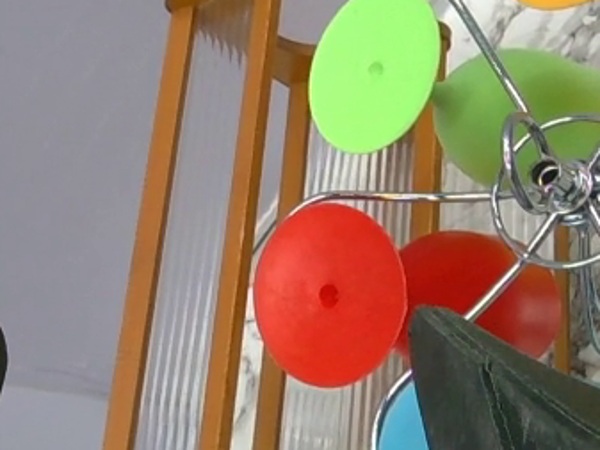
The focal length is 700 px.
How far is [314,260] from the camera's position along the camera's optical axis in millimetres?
292

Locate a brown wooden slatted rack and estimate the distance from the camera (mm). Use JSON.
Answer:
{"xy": [218, 246], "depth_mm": 422}

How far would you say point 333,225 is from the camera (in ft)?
0.943

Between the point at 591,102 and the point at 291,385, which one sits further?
the point at 291,385

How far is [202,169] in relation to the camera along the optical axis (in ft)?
1.506

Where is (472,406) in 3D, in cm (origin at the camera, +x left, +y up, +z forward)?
(-2.8, -2.9, 11.5)

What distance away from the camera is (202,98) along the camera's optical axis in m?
0.477

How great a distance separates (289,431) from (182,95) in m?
0.271

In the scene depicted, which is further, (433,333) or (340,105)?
(340,105)

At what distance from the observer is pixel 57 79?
59.7 cm

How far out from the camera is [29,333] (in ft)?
2.407

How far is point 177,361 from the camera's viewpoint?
1.378 ft

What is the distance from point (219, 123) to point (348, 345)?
0.228m

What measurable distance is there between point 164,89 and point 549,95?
26.1 centimetres

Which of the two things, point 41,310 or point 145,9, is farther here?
point 41,310

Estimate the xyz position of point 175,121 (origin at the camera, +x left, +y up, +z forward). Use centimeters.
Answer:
(8.6, 7.1, 47.6)

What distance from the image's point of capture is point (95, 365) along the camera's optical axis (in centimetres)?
81.4

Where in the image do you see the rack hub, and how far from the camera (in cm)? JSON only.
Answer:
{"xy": [563, 176], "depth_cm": 23.9}

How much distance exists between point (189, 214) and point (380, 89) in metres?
0.187
